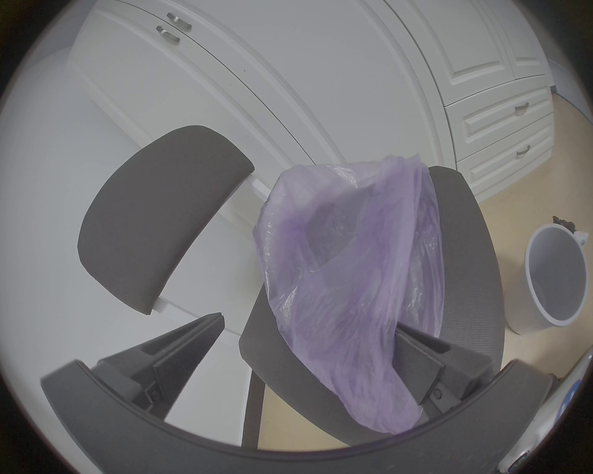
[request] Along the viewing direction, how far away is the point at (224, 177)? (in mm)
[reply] 307mm.
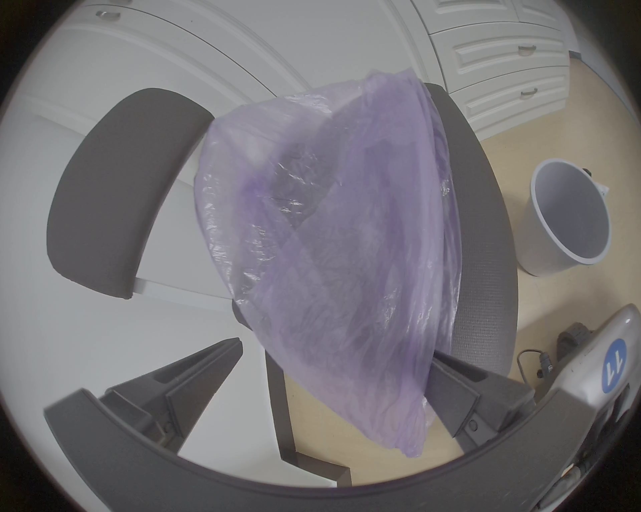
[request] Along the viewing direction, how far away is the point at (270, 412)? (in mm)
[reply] 566mm.
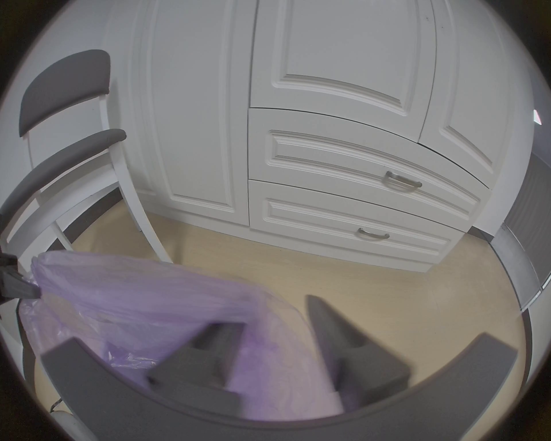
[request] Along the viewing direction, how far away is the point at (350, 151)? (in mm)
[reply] 297mm.
